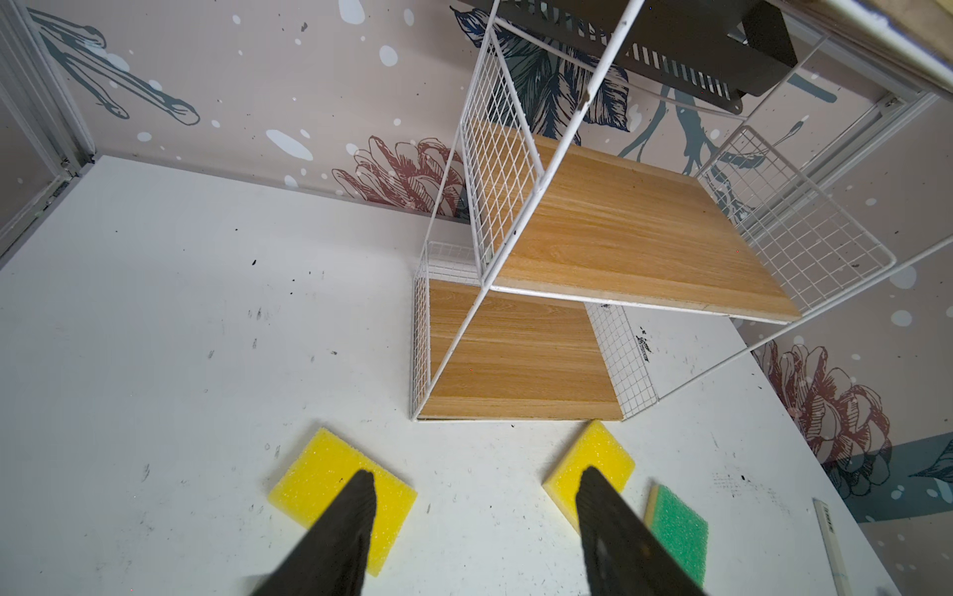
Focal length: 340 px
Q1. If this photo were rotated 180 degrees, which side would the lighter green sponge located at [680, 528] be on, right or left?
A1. Left.

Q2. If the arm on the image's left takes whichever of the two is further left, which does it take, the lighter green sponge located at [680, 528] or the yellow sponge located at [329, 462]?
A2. The yellow sponge.

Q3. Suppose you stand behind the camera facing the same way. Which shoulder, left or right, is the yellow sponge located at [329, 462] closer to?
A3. Left.

